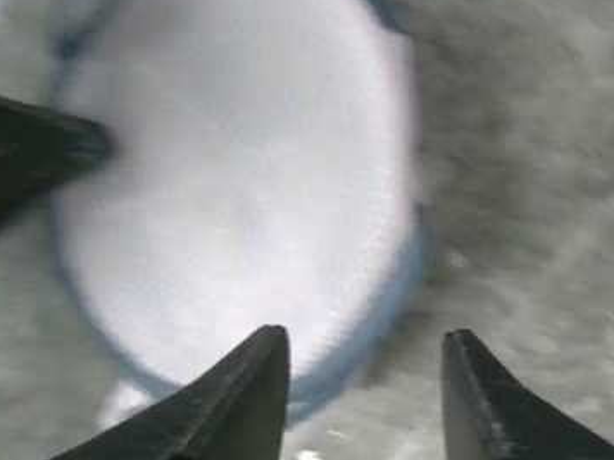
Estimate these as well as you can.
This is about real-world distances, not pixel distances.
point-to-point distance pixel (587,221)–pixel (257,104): 116 mm
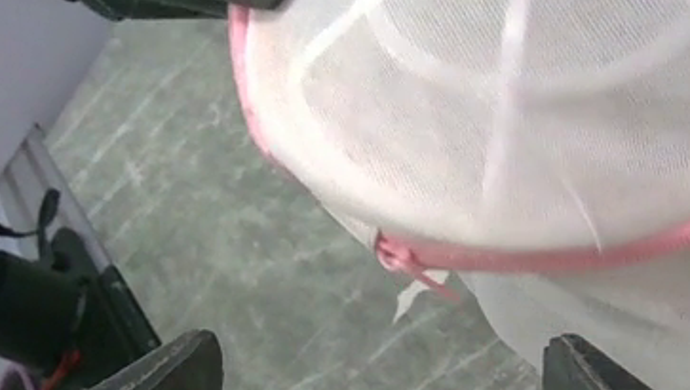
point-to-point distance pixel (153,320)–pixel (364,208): 344 mm
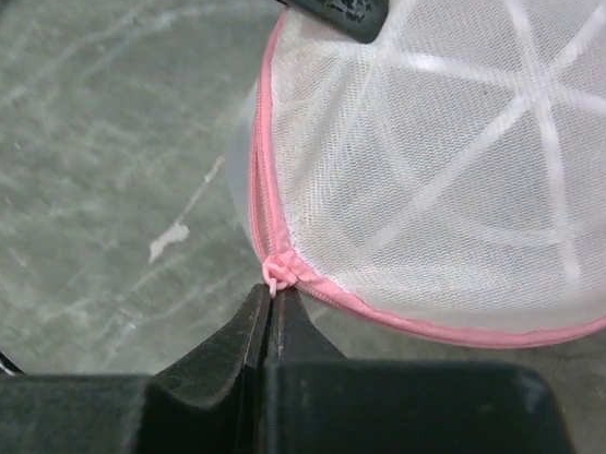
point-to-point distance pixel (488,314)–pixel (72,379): 128 mm
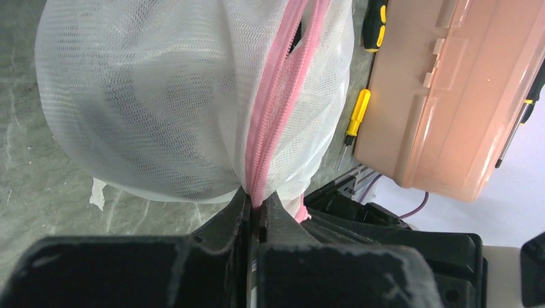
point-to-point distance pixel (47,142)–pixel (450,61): 457 mm
